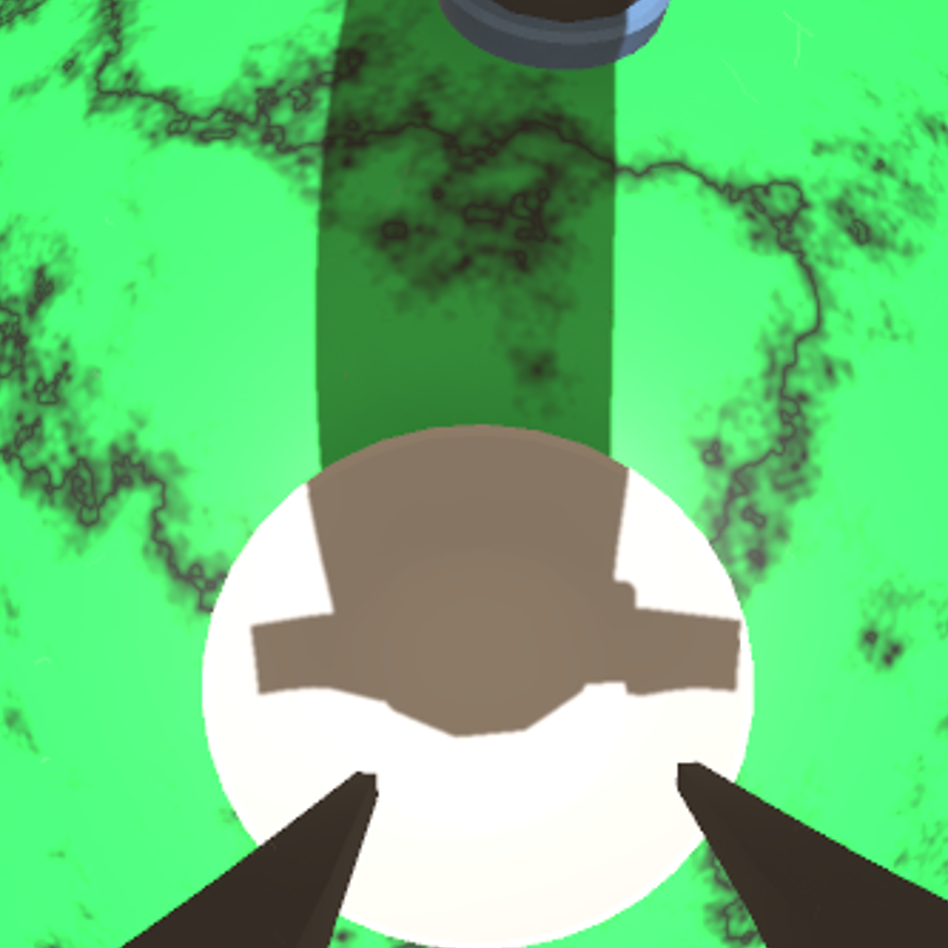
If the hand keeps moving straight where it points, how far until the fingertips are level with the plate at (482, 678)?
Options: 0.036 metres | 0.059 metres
0.059 metres
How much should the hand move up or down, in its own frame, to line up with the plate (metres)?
up 0.010 metres
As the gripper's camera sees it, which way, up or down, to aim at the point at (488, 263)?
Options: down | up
up
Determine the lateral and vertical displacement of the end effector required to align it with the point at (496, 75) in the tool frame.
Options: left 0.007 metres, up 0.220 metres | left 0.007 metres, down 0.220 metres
left 0.007 metres, up 0.220 metres
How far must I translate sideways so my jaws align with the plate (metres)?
left 0.012 metres
